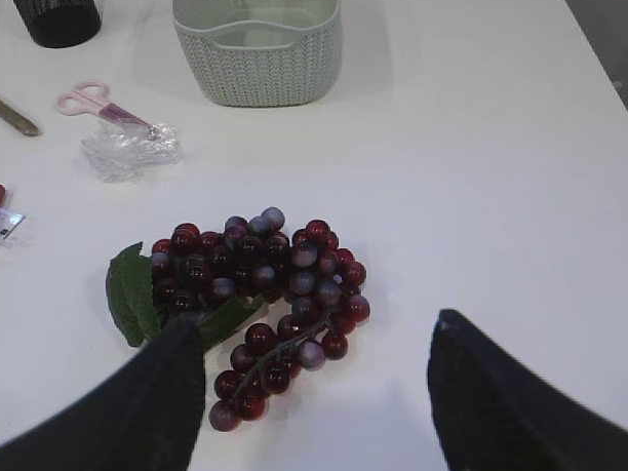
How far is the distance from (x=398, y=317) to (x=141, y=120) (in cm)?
31.4

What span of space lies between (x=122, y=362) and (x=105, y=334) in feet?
0.089

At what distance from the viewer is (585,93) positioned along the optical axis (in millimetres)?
514

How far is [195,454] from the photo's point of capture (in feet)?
1.043

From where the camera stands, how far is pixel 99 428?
74mm

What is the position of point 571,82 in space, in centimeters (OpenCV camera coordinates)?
(27.0, -16.1, 52.6)

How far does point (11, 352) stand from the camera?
1.169 feet

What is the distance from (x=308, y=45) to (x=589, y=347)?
1.067 feet

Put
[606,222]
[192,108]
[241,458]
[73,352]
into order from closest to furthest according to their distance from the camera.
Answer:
[241,458]
[73,352]
[606,222]
[192,108]

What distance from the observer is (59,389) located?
34.1 centimetres

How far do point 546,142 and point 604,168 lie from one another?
5.5cm

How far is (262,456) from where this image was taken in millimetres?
317

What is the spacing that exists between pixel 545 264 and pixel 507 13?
359 mm

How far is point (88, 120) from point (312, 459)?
14.93 inches

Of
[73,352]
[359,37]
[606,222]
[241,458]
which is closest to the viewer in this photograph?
[241,458]

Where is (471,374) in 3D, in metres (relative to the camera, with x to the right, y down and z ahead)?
(0.029, 0.025, 0.093)

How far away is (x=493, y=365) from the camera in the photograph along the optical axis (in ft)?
0.297

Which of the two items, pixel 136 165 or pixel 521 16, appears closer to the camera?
pixel 136 165

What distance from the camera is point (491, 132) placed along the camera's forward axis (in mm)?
483

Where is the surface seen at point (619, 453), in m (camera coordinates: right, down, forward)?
(0.039, 0.028, 0.066)

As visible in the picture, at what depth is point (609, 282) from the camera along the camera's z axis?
386mm

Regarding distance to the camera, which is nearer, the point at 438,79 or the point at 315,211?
the point at 315,211

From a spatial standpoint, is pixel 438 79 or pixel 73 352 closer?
pixel 73 352
